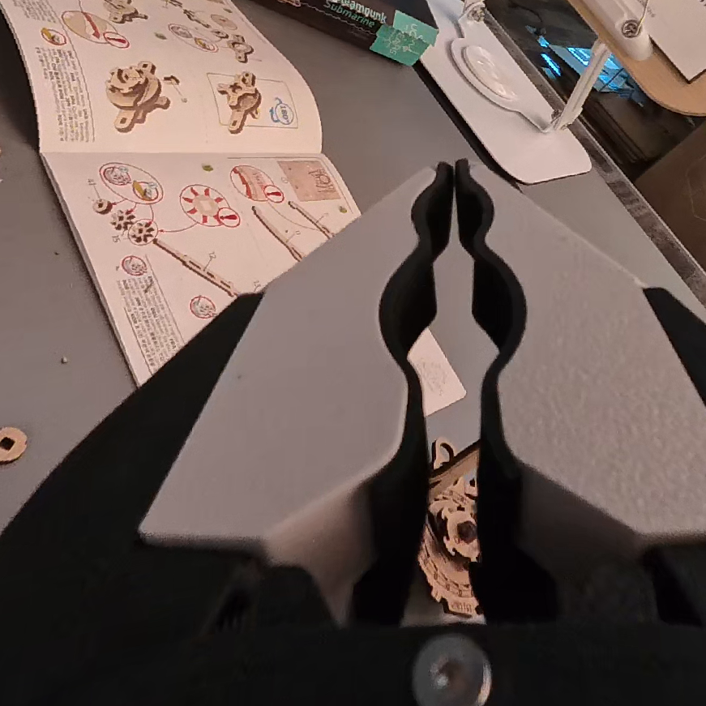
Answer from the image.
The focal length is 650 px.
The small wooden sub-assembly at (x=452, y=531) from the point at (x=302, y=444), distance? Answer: About 7.3 in.
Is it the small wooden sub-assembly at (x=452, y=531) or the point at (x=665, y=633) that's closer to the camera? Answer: The point at (x=665, y=633).
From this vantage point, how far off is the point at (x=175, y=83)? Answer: About 11.6 in.
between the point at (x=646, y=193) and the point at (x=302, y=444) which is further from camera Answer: The point at (x=646, y=193).
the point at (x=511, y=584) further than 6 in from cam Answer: Yes.
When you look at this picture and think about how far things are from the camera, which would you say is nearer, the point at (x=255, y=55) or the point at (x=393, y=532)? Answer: The point at (x=393, y=532).
